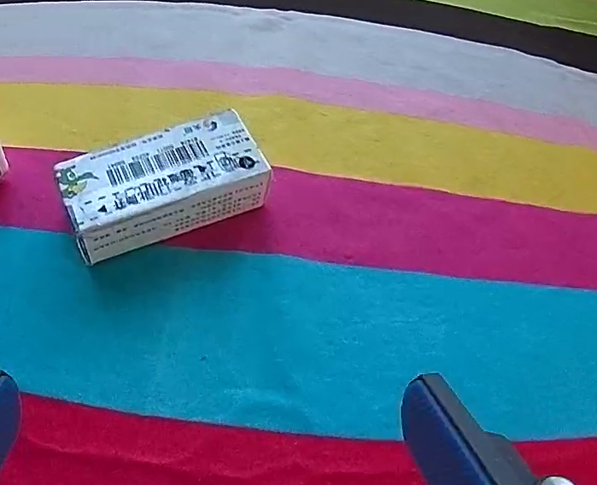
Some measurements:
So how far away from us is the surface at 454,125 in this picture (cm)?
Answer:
about 24.7 cm
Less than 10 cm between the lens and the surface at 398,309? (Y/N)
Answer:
N
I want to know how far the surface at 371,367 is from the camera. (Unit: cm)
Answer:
about 17.3 cm
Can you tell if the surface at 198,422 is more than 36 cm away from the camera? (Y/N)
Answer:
N
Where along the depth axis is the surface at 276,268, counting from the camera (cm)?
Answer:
about 18.9 cm
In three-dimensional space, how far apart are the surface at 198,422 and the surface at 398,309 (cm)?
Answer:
about 8.0 cm
